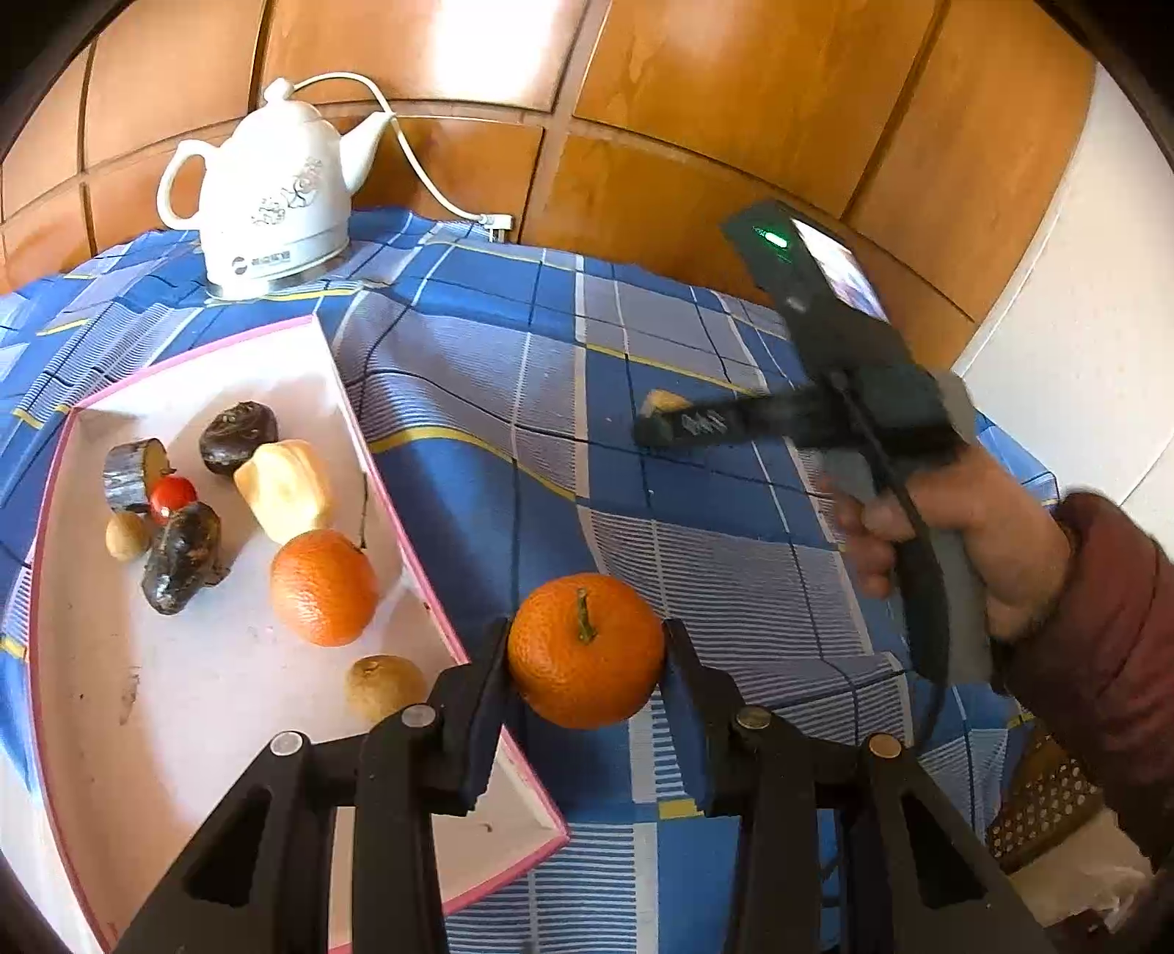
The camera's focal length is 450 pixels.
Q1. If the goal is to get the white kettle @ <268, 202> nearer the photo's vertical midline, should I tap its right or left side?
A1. Left

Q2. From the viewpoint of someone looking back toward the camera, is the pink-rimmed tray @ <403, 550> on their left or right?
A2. Right

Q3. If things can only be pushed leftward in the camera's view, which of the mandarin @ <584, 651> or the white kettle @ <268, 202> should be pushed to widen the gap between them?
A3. The white kettle

